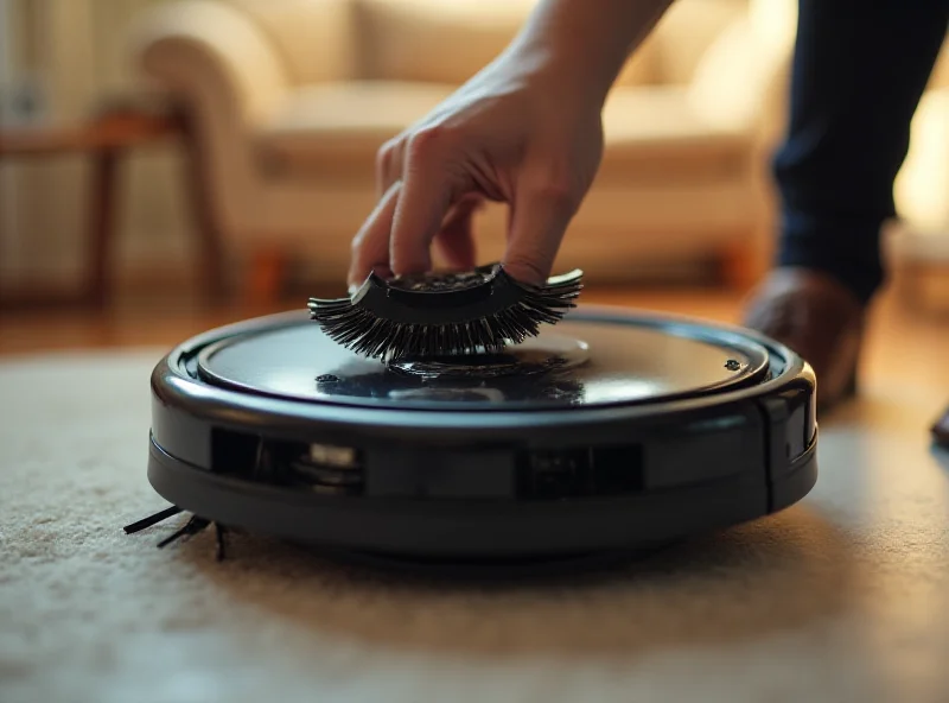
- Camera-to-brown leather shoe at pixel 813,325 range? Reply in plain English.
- About 49.2 in.
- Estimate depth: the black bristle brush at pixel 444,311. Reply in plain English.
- It's roughly 34.9 in from the lens.
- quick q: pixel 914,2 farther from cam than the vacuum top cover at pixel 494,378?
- Yes
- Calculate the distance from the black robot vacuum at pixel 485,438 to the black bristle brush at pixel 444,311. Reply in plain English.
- Around 5.2 in, point to point.
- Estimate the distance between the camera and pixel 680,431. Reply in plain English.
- Looks like 31.2 in.
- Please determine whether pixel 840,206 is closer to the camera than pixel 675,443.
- No
